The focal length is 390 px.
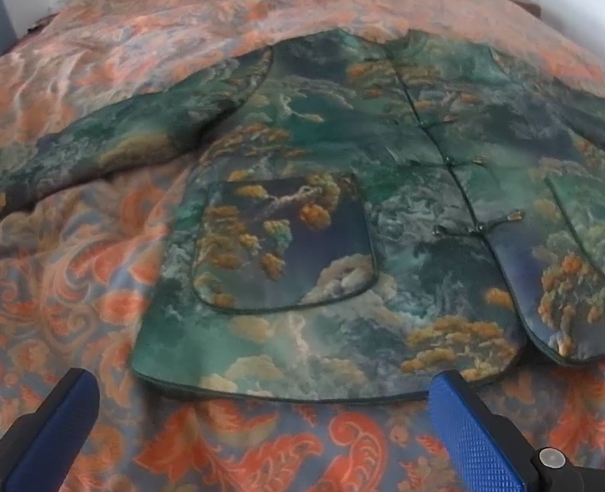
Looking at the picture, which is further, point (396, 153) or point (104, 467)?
point (396, 153)

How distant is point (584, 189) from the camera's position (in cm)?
27.7

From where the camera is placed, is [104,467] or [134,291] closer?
[104,467]

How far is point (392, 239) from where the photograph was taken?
24.8 centimetres

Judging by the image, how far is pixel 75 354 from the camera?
230mm

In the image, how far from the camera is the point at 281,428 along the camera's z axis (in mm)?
196

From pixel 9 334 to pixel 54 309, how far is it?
41 mm

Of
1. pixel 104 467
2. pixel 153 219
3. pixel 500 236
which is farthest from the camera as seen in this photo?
pixel 153 219

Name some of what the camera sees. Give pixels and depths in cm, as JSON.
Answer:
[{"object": "orange paisley quilted bed", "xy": [8, 322], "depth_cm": 22.7}]

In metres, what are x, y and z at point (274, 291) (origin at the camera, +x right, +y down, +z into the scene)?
(-0.016, 0.026, 0.227)

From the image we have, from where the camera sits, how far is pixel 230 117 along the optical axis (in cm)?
36.8

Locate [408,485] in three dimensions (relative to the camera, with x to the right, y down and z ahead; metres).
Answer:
(0.058, 0.123, 0.174)

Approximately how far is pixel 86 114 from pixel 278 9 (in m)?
0.482

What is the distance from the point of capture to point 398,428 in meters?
0.187

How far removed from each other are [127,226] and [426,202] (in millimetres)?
241

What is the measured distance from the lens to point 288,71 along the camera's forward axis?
1.384 feet

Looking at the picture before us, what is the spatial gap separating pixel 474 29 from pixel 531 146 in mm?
412

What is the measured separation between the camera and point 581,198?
0.269 metres
